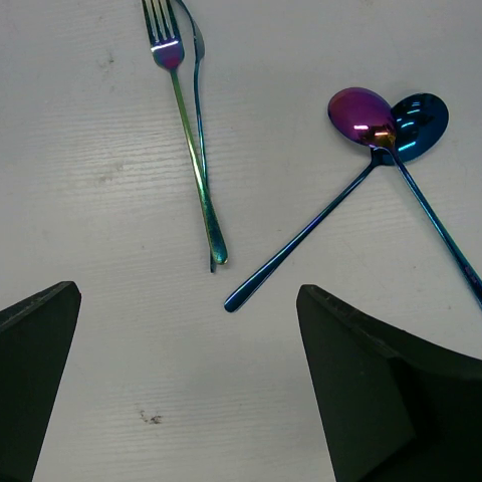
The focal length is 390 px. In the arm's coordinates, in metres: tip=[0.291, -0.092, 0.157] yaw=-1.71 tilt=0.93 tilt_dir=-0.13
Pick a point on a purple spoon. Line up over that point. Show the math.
Purple spoon: at (358, 112)
Spot straight below the gripper: (198, 279)
Gap right in the picture: about 0.113 m
Gap up in the picture: about 0.118 m
Picture right, in the arm's axes = (cos(yaw), sin(yaw)) = (cos(-1.71), sin(-1.71)) = (-0.139, -0.990)
Picture up, in the arm's axes = (-sin(yaw), cos(yaw)) = (0.990, -0.139)
Move = gap right * picture right + gap up * picture up = 0.113 * (-0.139, -0.990) + 0.118 * (0.990, -0.139) = (0.101, -0.128) m
Goal = tip + move = (0.291, -0.092) + (0.101, -0.128) = (0.392, -0.220) m
Length of the move = sqrt(0.101^2 + (-0.128)^2) = 0.163 m
Lined up before the move (within 0.02 m)? 0.163 >= 0.02, so no
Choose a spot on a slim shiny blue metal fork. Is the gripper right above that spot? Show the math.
Slim shiny blue metal fork: at (167, 45)
Spot straight below the gripper: (198, 279)
Gap right in the picture: about -0.023 m
Gap up in the picture: about 0.172 m
Picture right, in the arm's axes = (cos(yaw), sin(yaw)) = (cos(-1.71), sin(-1.71)) = (-0.139, -0.990)
Picture up, in the arm's axes = (-sin(yaw), cos(yaw)) = (0.990, -0.139)
Move = gap right * picture right + gap up * picture up = -0.023 * (-0.139, -0.990) + 0.172 * (0.990, -0.139) = (0.173, -0.001) m
Goal = tip + move = (0.291, -0.092) + (0.173, -0.001) = (0.464, -0.093) m
Length of the move = sqrt(0.173^2 + (-0.001)^2) = 0.173 m
Lined up (within 0.02 m)? 0.173 >= 0.02, so no
